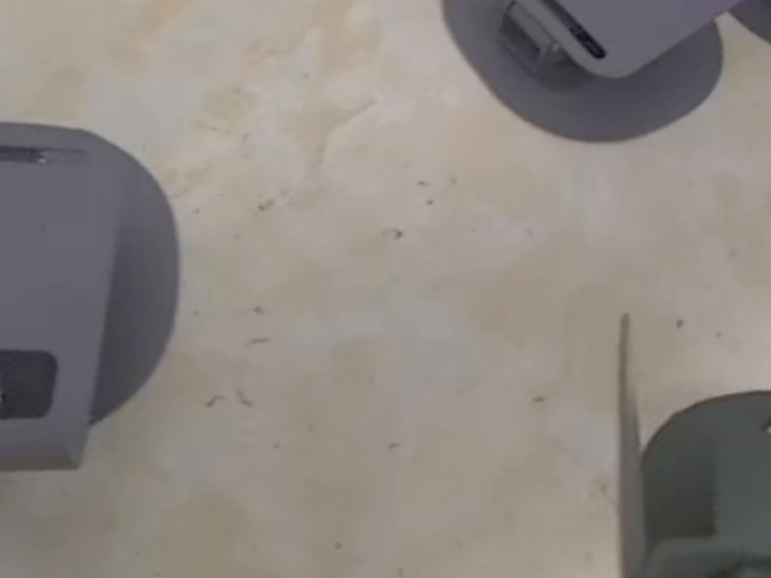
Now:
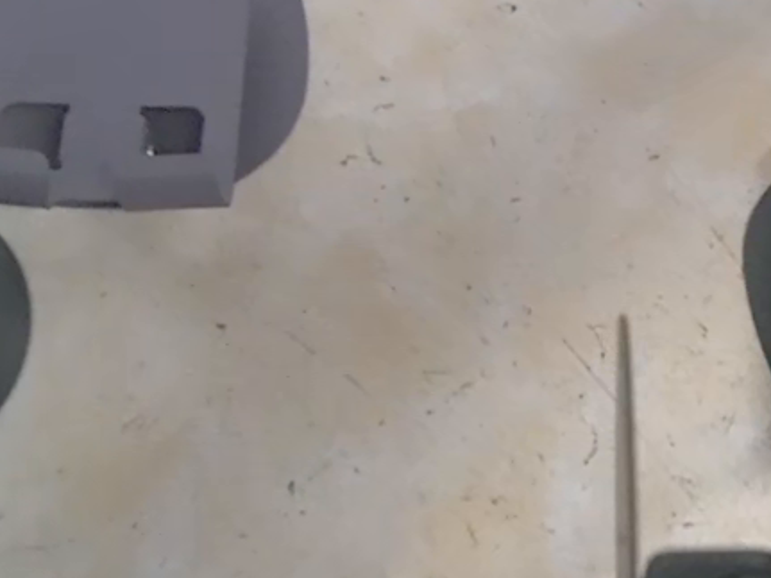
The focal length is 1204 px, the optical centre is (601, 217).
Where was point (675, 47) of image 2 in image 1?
[562, 279]
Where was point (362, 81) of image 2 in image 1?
[235, 312]
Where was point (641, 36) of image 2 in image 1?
[528, 267]
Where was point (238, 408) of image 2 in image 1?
out of view
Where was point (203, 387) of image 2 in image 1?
out of view
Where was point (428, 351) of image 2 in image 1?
out of view
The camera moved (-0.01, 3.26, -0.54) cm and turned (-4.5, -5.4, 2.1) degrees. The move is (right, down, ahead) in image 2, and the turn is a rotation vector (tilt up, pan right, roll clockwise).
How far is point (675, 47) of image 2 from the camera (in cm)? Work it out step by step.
Match in image 1: (562, 279)
Lens distortion: small, but non-square pixels can throw off triangulation
Depth ≈ 31.8 cm
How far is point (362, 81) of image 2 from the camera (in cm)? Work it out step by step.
Match in image 1: (235, 312)
Lens distortion: small, but non-square pixels can throw off triangulation
Depth ≈ 29.7 cm
